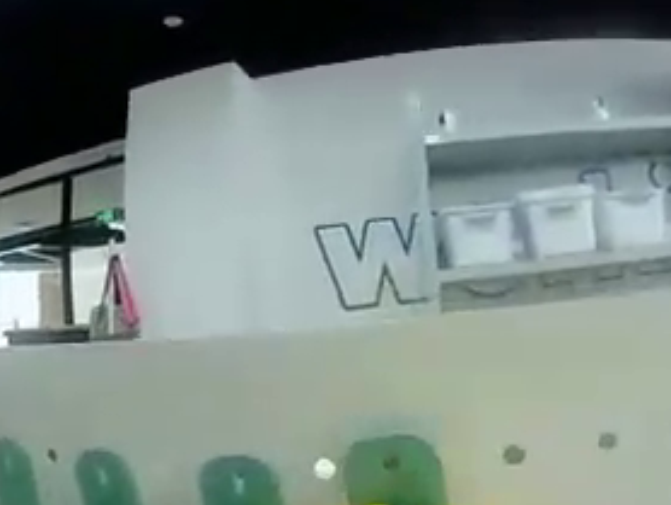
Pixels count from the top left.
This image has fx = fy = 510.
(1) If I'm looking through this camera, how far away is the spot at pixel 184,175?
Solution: Approximately 278.0 cm.
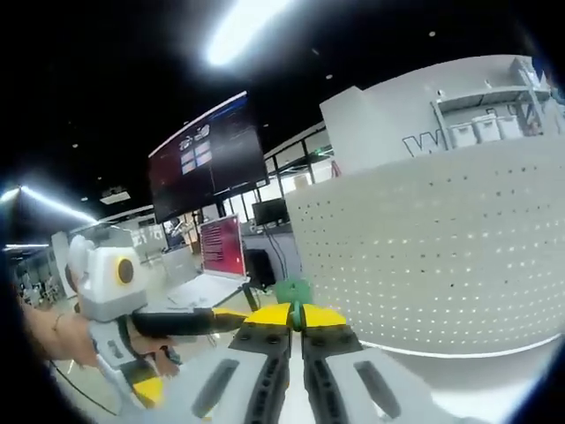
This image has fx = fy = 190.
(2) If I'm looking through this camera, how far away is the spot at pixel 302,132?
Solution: Approximately 387.6 cm.
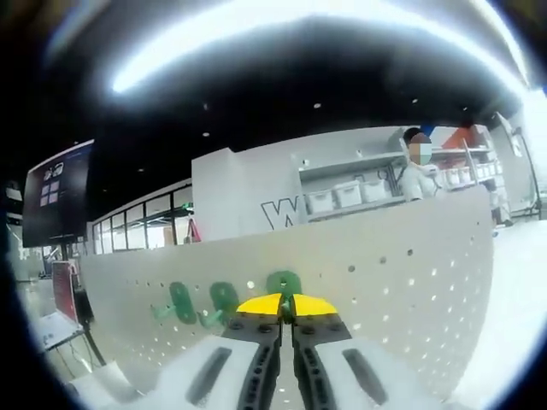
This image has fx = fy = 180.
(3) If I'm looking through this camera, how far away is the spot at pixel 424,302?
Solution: Approximately 10.9 cm.
